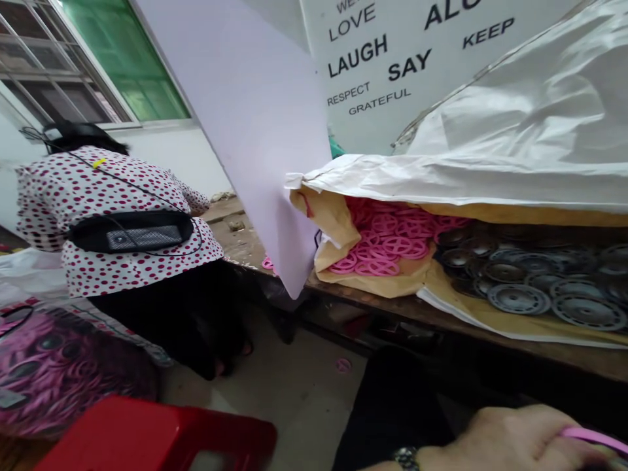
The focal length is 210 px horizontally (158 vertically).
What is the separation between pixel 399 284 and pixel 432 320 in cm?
9.0

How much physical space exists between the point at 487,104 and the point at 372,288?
30.73 inches

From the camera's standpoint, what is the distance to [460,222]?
1.876 ft

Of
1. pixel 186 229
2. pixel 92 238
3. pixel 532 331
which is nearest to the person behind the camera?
pixel 532 331

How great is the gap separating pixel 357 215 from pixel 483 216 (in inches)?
11.43

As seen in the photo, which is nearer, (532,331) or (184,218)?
(532,331)

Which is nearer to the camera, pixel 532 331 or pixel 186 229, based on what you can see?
pixel 532 331

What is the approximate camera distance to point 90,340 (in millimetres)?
728

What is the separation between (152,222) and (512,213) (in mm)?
750

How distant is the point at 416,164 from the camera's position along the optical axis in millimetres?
321

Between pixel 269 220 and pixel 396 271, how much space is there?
1.034ft

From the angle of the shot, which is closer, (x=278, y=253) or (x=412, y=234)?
(x=278, y=253)

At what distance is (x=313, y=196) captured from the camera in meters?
0.41

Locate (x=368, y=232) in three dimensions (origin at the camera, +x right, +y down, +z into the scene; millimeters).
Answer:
(147, -10, 595)

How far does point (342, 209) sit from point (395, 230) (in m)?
0.23

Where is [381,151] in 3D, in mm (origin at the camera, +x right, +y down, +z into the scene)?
(433, -719, 1424)

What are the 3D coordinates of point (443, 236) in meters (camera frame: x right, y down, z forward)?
(0.313, 0.003, 0.546)

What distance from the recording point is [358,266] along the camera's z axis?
51.9cm

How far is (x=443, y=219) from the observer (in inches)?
23.74

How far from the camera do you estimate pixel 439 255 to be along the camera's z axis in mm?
491

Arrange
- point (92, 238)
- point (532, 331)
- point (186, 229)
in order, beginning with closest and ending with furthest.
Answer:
point (532, 331), point (92, 238), point (186, 229)

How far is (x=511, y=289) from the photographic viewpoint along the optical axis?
0.37 meters

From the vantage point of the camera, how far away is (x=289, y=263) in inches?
15.88
